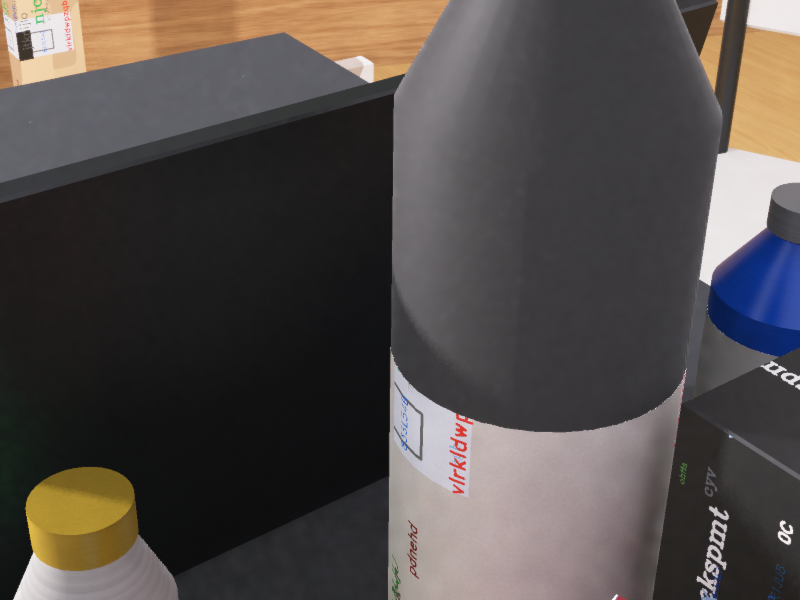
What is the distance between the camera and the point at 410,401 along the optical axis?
0.383 metres

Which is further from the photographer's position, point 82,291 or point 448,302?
point 82,291

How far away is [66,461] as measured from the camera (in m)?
0.447

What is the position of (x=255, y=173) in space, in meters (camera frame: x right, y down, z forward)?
(-0.045, -0.039, 0.415)

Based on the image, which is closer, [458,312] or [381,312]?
[458,312]

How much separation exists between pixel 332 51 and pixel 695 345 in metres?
2.625

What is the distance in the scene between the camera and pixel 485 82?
0.326m

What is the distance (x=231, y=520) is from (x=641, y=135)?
276mm

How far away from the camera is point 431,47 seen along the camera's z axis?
0.345 metres

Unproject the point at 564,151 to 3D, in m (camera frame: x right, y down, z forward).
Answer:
(0.040, -0.036, 0.321)

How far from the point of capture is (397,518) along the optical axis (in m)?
0.414

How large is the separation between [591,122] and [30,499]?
0.188m

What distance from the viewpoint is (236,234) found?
1.404 feet

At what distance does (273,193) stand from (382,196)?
0.163 ft

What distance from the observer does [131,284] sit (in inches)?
16.24

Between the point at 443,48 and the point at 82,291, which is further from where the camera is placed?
the point at 82,291

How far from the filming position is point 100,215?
386 mm

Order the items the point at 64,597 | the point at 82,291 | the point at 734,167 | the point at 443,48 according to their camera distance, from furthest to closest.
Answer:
the point at 734,167 → the point at 82,291 → the point at 64,597 → the point at 443,48

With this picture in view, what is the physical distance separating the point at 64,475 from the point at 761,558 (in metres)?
0.196

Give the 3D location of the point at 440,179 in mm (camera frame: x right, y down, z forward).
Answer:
(10, -31, 337)

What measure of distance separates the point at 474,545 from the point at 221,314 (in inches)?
4.80

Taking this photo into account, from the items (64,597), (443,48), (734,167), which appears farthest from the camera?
(734,167)

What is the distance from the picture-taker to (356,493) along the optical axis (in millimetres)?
581
